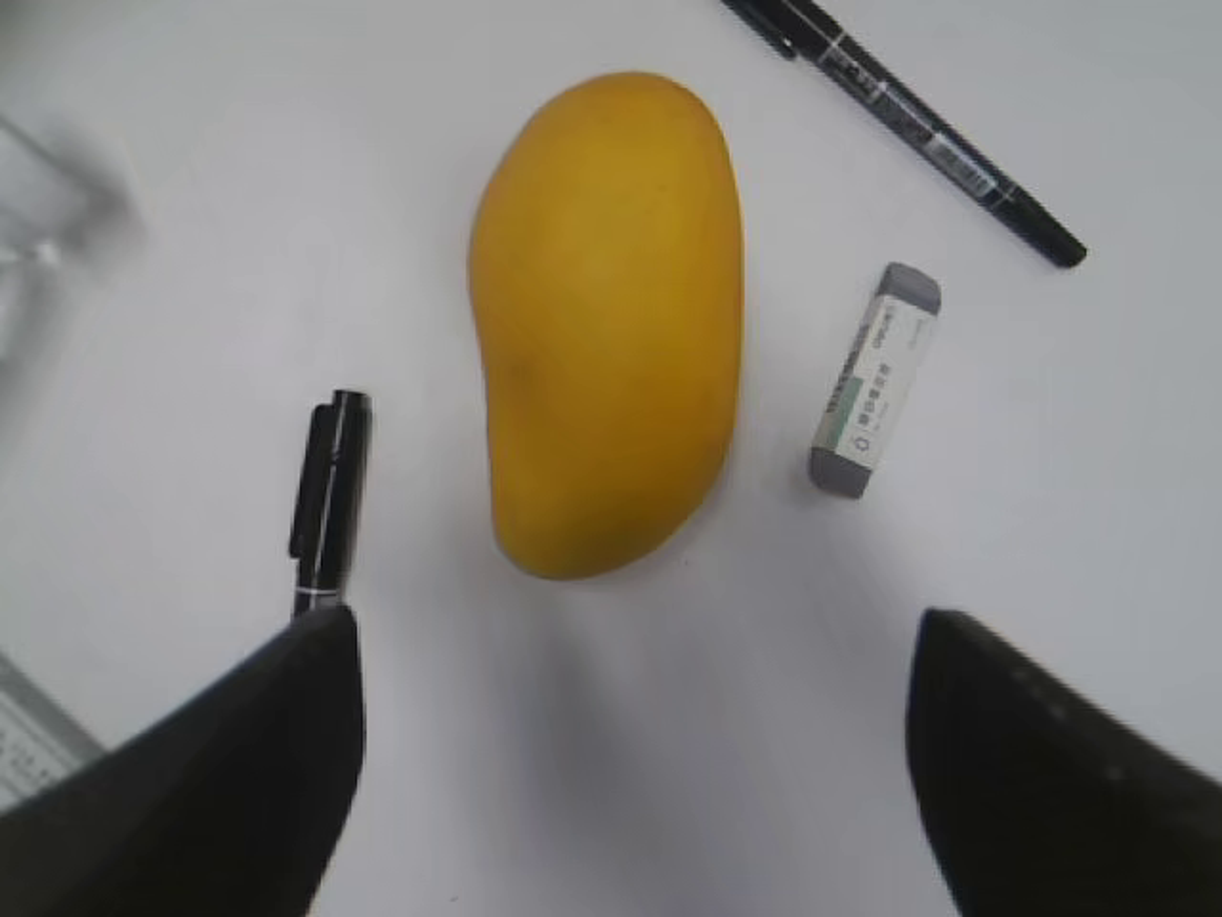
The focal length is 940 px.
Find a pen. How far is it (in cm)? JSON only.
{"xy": [333, 467], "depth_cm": 23.3}
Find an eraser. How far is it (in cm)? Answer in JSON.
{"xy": [902, 316], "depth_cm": 24.5}
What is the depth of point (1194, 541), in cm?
25.8
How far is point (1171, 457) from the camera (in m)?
0.259
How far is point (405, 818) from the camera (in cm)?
23.9
